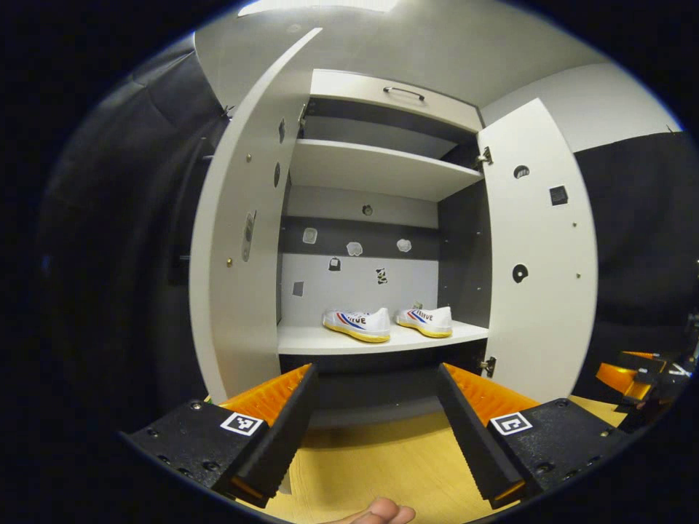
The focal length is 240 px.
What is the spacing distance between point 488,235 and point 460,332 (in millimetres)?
263

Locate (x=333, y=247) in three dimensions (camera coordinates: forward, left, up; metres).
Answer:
(0.656, 0.045, 0.048)

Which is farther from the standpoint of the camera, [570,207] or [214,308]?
[570,207]

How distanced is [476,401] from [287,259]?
1.989 ft

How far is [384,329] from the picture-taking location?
0.409 m

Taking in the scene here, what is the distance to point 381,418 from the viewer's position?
35.2 centimetres

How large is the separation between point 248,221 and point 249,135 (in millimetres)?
88

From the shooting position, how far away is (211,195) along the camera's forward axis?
12.0cm

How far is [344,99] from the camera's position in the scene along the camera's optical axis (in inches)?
17.70

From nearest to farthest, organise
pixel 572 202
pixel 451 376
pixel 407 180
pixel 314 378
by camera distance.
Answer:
pixel 451 376
pixel 314 378
pixel 572 202
pixel 407 180

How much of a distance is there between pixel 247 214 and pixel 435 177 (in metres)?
0.509

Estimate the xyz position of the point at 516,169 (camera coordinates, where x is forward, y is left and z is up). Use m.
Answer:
(0.363, -0.345, 0.228)

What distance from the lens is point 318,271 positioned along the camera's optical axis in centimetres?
64.6

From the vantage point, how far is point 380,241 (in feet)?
2.224

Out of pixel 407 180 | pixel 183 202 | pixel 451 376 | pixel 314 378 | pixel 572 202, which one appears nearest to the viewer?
pixel 451 376

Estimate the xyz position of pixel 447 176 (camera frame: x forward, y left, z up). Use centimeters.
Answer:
(52.7, -24.7, 25.5)

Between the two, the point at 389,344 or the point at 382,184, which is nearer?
the point at 389,344

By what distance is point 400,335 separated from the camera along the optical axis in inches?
17.98

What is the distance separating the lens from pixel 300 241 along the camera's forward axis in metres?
0.642

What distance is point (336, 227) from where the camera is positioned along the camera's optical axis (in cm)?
66.1

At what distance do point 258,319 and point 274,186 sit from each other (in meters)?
0.196

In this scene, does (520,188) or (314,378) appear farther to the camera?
(520,188)

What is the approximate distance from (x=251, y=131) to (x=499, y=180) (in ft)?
1.658
